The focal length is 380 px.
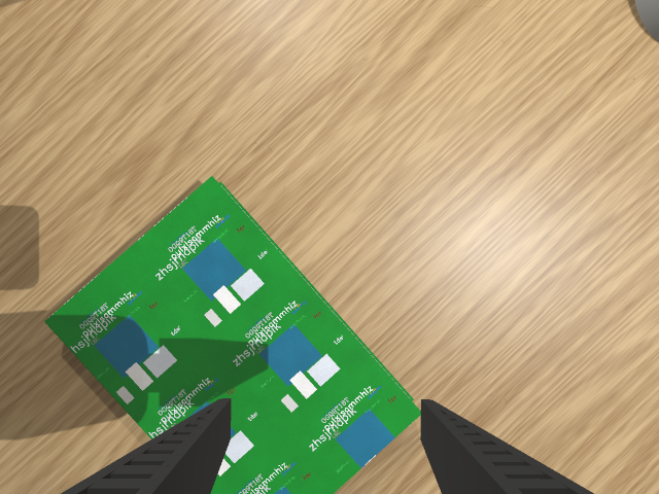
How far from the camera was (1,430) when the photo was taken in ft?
0.830

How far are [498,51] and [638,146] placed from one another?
0.118 metres

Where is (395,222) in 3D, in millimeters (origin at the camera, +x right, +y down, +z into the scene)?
(45, -16, 261)

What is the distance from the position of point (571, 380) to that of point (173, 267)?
276 millimetres

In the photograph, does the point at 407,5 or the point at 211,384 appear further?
the point at 407,5

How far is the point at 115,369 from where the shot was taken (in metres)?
0.233

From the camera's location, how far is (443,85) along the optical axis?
0.262m

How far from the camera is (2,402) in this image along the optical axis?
9.96 inches

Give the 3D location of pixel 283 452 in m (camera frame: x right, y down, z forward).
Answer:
(-0.028, 0.127, 0.237)

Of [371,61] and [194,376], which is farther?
[371,61]

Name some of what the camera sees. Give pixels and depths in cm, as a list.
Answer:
- book (238, 343): 23.6 cm

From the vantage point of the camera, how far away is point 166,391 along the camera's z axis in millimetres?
234

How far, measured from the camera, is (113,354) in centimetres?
23.3

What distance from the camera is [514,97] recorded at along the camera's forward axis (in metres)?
0.264

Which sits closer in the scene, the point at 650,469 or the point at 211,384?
the point at 211,384

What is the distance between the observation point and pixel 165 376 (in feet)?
0.768

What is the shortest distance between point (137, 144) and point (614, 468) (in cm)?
39.4

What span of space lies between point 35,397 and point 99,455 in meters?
0.057
